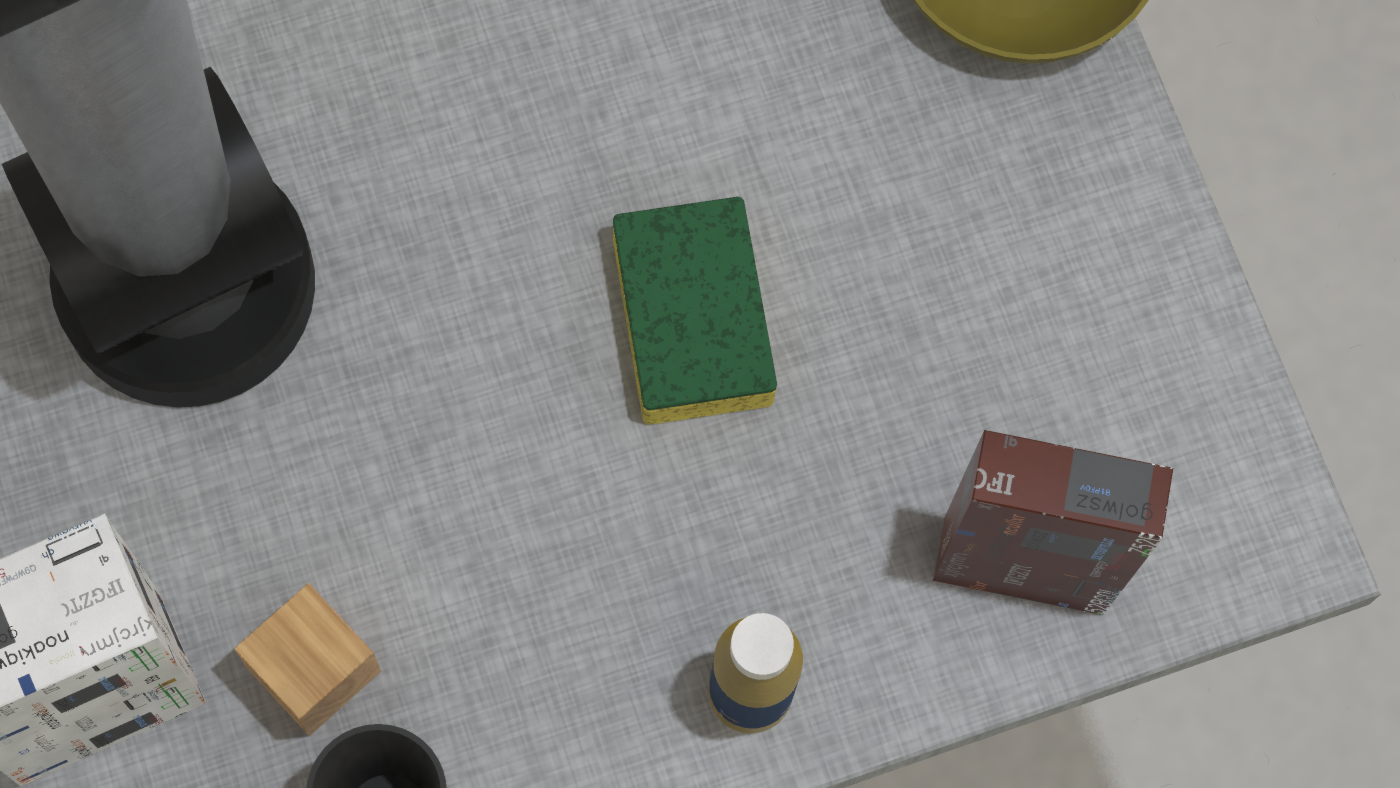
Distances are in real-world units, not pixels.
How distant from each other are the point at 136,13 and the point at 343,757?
54.8cm

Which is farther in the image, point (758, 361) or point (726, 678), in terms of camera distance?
point (758, 361)

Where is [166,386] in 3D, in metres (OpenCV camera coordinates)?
(-0.279, -0.004, 1.475)

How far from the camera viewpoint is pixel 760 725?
1.445 m

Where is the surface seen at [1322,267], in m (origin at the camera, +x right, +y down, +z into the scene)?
(0.539, -0.109, 2.444)

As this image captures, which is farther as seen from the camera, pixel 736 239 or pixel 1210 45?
pixel 1210 45

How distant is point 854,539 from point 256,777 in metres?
0.335

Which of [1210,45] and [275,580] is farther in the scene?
[1210,45]

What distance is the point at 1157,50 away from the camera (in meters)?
2.498

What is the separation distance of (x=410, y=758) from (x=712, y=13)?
0.456 m

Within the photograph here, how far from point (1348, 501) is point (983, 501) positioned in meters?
1.133

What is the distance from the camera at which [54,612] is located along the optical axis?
130.5 centimetres

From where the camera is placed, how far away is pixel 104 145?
3.569 feet

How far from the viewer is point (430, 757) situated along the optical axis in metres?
1.380

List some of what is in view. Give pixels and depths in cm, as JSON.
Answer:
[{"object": "bottle", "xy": [755, 673], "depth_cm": 135.1}, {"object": "block", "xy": [308, 659], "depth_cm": 142.0}]

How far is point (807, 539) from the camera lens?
4.909ft

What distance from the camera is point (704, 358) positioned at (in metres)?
1.488

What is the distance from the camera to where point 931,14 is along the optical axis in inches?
60.24
